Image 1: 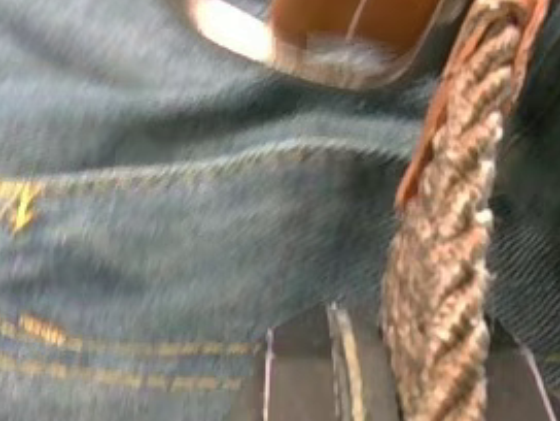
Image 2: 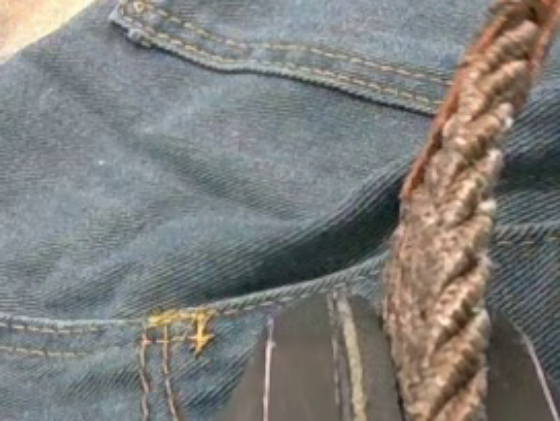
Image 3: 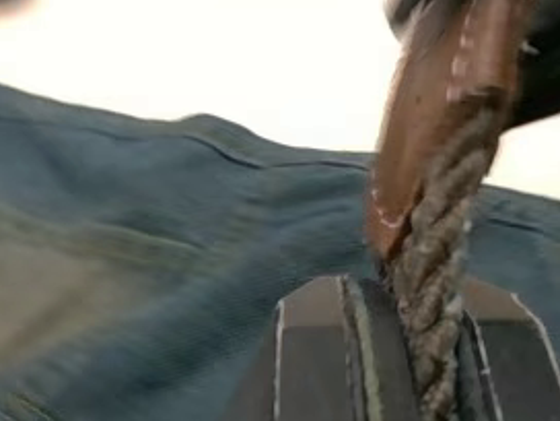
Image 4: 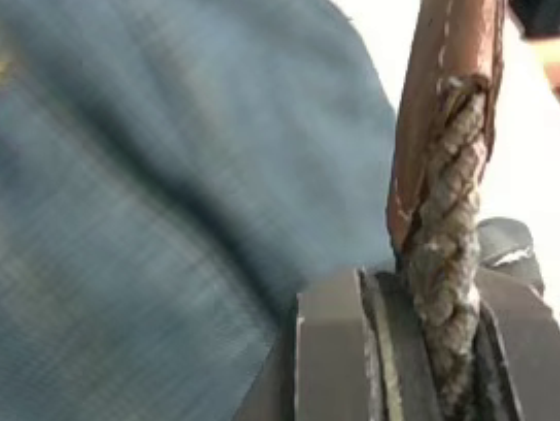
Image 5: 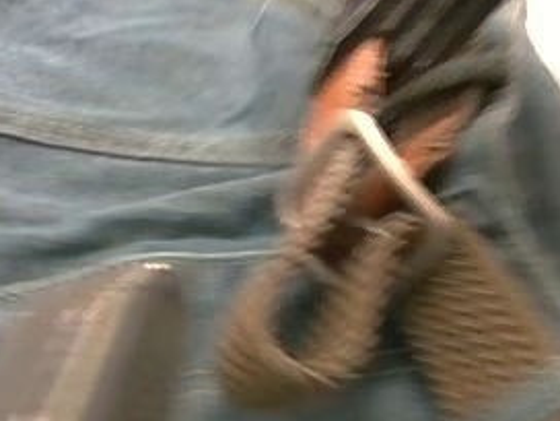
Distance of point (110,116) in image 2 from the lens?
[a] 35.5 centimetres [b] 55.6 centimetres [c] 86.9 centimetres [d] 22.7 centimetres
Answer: [d] 22.7 centimetres
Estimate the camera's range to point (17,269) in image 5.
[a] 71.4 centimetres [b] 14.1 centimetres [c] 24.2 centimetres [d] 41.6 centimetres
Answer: [c] 24.2 centimetres
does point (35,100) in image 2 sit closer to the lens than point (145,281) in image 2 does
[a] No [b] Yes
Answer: [a] No
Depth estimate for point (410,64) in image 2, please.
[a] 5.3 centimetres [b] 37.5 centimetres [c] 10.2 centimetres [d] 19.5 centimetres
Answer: [d] 19.5 centimetres
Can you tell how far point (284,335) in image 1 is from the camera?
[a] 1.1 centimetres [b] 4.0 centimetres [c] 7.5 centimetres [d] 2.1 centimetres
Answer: [c] 7.5 centimetres
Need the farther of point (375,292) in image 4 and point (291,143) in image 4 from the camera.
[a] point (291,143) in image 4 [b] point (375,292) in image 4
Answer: [a] point (291,143) in image 4
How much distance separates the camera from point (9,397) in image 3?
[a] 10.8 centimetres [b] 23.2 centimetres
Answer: [b] 23.2 centimetres
